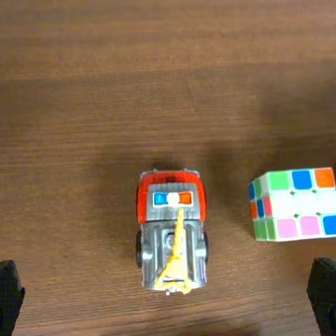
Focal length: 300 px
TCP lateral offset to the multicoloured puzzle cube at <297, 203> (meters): right 0.105
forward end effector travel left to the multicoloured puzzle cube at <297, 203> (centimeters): 13.7
